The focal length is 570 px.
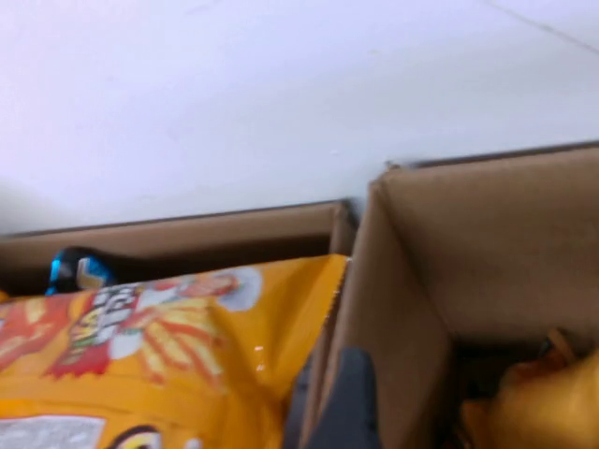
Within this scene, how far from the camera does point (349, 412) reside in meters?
0.09

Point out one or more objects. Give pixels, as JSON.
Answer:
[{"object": "small orange snack packet", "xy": [524, 403]}]
